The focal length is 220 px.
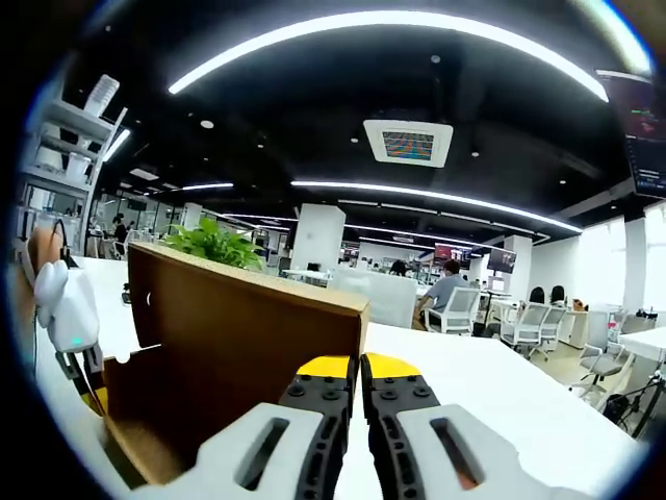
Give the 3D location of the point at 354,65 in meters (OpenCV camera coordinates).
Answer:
(0.049, -1.700, 1.432)

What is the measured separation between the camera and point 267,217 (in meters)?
4.805

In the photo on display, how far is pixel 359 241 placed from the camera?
4.865 m

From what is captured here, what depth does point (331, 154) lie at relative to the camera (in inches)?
122.11

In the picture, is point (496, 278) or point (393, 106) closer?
point (393, 106)

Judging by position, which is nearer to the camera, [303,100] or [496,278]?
[303,100]

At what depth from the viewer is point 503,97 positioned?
1.275 meters

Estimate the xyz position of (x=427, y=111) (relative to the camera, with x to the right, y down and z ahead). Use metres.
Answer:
(0.827, -1.497, 1.860)

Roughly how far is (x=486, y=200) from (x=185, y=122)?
17.335ft

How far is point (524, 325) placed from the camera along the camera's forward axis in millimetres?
2031

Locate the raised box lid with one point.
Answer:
[239,333]

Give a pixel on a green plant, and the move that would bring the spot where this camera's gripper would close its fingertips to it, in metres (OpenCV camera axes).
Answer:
(213, 242), offset (-0.436, -0.091, 0.469)

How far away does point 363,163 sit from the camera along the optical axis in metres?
3.200

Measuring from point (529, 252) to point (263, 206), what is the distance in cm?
654.7

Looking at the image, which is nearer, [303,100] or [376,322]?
[376,322]

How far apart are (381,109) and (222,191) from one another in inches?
167.95

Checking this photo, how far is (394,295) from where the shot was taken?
43.41 inches

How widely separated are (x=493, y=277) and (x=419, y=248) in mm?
1865

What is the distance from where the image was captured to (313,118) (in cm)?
229.8
